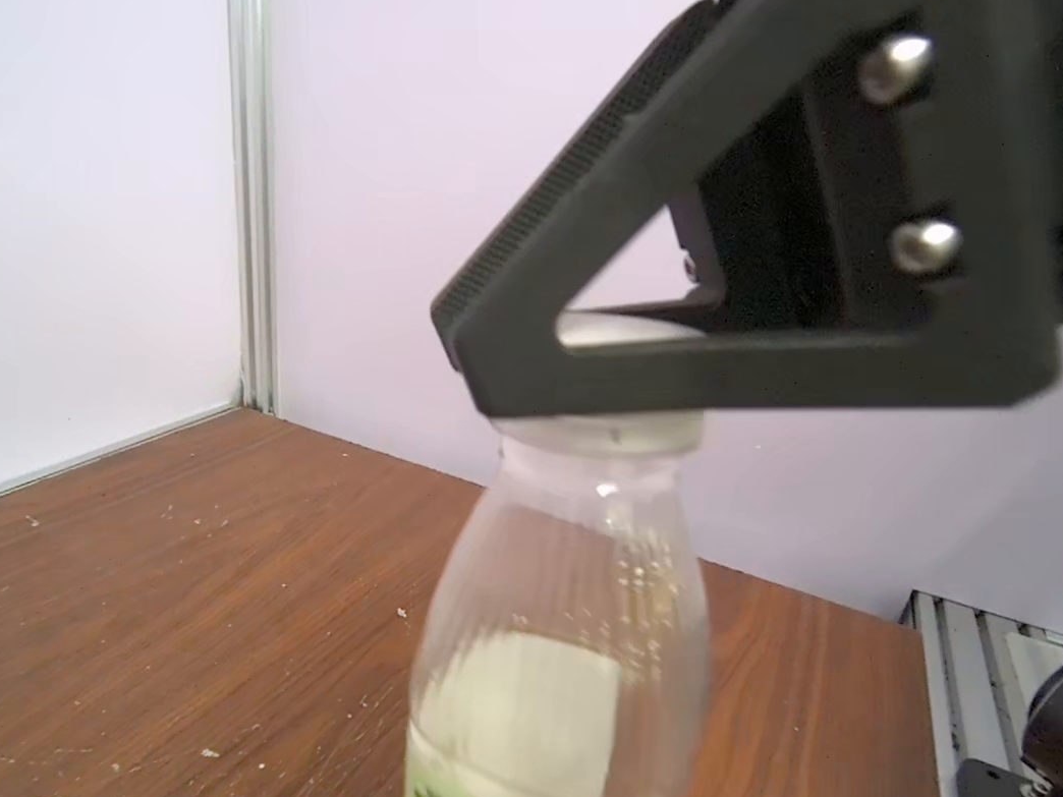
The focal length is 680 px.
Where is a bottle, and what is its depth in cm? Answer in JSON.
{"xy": [561, 663], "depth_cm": 12.9}
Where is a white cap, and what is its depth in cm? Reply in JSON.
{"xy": [642, 434], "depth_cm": 11.8}
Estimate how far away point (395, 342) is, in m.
0.735
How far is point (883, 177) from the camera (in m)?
0.091
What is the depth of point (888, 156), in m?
0.089
